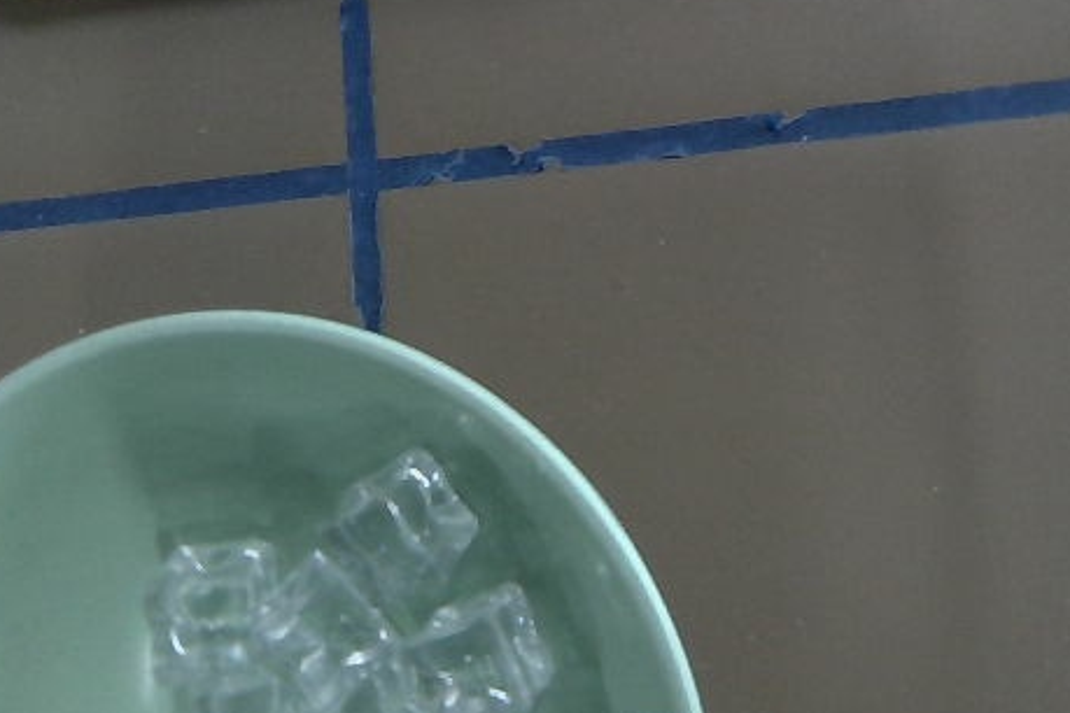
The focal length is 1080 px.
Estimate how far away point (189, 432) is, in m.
0.19
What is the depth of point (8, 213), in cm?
36.6
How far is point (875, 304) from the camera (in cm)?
31.2
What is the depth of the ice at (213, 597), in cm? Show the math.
Real size ~ 2.4 cm
Opposite edges: (213, 544), (213, 679)
Size in the image = 679 - 544 = 135 px
Distance = focal length * real size / size in the image = 1080 * 2.4 / 135 = 19.2 cm
